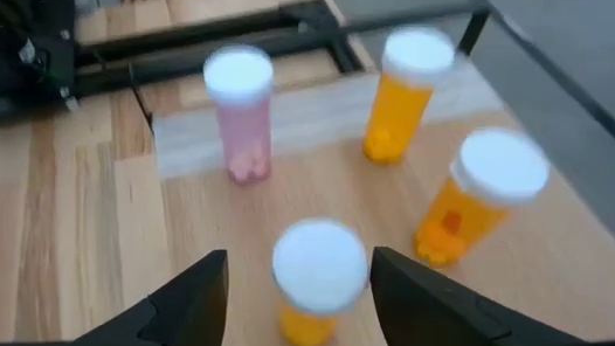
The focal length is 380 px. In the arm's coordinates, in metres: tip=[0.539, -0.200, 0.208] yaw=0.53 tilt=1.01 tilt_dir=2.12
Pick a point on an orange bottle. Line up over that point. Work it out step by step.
Orange bottle: at (317, 281)
Where the gripper would land: (304, 265)
Offset right in the picture ≈ 0.004 m
Offset up in the picture ≈ -0.008 m
Picture right, in the arm's axes = (cos(yaw), sin(yaw)) = (cos(0.53), sin(0.53)) = (0.863, 0.506)
Picture up, in the arm's axes = (-sin(yaw), cos(yaw)) = (-0.506, 0.863)
Move = offset right × picture right + offset up × picture up = 0.004 × (0.863, 0.506) + (-0.008) × (-0.506, 0.863) = (0.008, -0.005) m
Target = tip + move = (0.539, -0.200) + (0.008, -0.005) = (0.547, -0.205) m
Distance to move = √(0.008² + (-0.005)²) = 0.009 m
Lined up before moving (within 0.02 m)? 0.009 < 0.02, so yes
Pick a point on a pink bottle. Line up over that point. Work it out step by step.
Pink bottle: at (241, 111)
Where the gripper would land: (304, 265)
Offset right in the picture ≈ -0.020 m
Offset up in the picture ≈ 0.064 m
Picture right, in the arm's axes = (cos(yaw), sin(yaw)) = (cos(0.53), sin(0.53)) = (0.863, 0.506)
Picture up, in the arm's axes = (-sin(yaw), cos(yaw)) = (-0.506, 0.863)
Move = offset right × picture right + offset up × picture up = -0.020 × (0.863, 0.506) + 0.064 × (-0.506, 0.863) = (-0.050, 0.045) m
Target = tip + move = (0.539, -0.200) + (-0.050, 0.045) = (0.489, -0.155) m
Distance to move = √((-0.050)² + 0.045²) = 0.067 m
Lined up before moving (within 0.02 m)? 0.067 ≥ 0.02, so no
